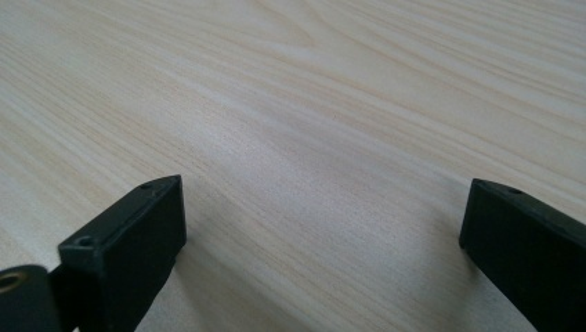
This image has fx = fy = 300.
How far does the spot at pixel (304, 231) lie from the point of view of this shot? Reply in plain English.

In camera coordinates, the spot at pixel (304, 231) has a depth of 10.1 cm.

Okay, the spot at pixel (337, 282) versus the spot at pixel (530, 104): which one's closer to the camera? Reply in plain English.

Of the spot at pixel (337, 282) and the spot at pixel (530, 104), the shallower in depth is the spot at pixel (337, 282).

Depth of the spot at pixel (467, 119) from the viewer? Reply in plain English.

The distance from the camera to the spot at pixel (467, 119) is 12.2 cm.

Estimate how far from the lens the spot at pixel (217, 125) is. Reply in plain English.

The spot at pixel (217, 125) is at a depth of 12.1 cm.

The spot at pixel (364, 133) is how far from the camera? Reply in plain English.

In camera coordinates, the spot at pixel (364, 133) has a depth of 11.9 cm.

